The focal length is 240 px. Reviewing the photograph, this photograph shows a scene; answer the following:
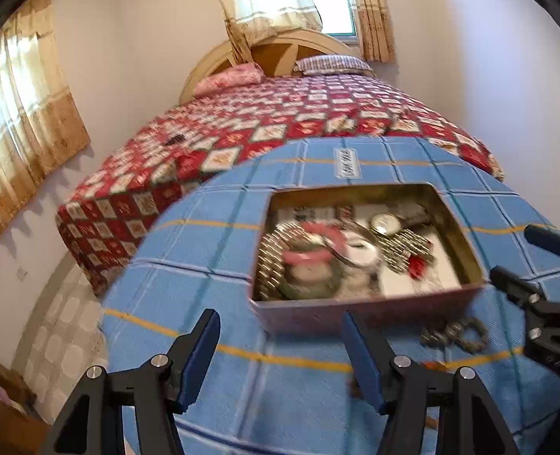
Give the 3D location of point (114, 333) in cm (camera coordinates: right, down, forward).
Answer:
(-17.0, 10.3, 18.3)

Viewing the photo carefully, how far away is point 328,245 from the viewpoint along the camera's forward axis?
22.0 centimetres

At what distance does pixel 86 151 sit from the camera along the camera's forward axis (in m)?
1.482

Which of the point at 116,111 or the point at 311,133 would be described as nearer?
the point at 311,133

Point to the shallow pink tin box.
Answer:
[358,314]

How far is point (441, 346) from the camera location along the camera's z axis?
0.145m

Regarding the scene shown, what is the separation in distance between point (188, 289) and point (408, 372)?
0.720 ft

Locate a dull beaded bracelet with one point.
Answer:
(456, 334)

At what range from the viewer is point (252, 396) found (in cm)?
14.4

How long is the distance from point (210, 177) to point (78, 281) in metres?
1.457

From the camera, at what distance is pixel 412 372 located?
6.0 cm

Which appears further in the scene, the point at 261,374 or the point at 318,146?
the point at 318,146

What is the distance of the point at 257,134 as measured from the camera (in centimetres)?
56.5

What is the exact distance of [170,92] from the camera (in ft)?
6.758

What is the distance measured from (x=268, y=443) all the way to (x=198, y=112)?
138.9 cm

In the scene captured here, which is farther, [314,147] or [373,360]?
[314,147]

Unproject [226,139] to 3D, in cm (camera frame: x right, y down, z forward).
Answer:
(-13.6, -22.9, 58.2)

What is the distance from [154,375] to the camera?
0.194ft

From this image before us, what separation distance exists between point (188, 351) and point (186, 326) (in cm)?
13.7
